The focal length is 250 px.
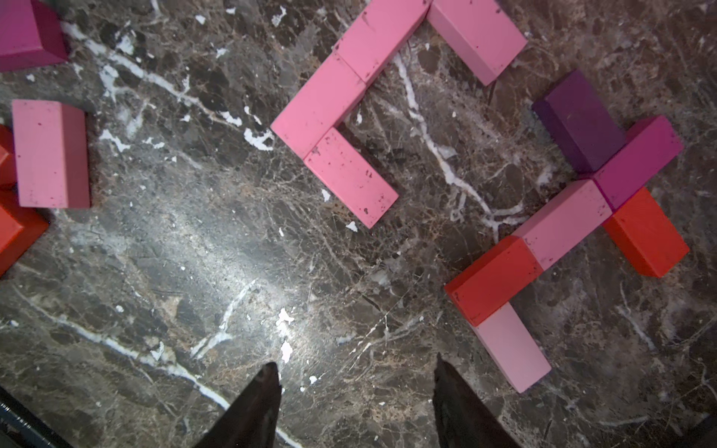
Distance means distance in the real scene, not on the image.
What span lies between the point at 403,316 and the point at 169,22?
0.807 feet

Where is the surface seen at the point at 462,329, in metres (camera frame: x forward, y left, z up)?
(0.193, -0.082, -0.071)

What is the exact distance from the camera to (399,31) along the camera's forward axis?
157mm

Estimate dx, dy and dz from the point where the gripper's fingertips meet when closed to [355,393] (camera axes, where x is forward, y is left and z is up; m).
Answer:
(0.098, 0.000, -0.066)

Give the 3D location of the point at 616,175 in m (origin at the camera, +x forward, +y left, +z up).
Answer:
(0.172, -0.179, 0.035)

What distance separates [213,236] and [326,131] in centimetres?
10.5

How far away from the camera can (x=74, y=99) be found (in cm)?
16.6

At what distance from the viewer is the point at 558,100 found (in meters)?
0.167

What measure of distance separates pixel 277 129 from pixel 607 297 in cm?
27.2

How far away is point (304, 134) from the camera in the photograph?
0.160 meters

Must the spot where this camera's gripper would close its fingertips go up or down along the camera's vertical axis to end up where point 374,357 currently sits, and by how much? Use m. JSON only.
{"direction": "down", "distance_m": 0.040}

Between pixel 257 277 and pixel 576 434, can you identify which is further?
pixel 576 434

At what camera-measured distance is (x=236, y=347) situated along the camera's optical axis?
18.6 centimetres

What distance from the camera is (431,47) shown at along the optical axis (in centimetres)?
17.3

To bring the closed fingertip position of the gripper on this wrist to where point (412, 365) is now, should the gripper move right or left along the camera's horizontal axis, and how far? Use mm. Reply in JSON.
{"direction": "right", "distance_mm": 43}

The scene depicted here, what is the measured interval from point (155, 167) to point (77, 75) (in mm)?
70

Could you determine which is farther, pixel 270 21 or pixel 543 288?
pixel 543 288

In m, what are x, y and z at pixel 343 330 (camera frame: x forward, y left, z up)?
(0.189, 0.009, -0.070)

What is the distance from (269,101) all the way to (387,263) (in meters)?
0.134

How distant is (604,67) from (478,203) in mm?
127

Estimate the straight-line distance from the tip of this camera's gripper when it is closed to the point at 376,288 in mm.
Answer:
94

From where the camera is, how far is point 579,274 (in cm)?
19.4

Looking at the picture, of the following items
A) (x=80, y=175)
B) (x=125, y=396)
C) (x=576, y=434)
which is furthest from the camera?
(x=576, y=434)

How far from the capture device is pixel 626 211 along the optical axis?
17.6 centimetres

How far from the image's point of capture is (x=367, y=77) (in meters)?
0.159

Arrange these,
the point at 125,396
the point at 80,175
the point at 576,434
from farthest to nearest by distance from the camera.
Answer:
the point at 576,434 > the point at 125,396 > the point at 80,175

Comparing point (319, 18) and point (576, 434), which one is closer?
point (319, 18)
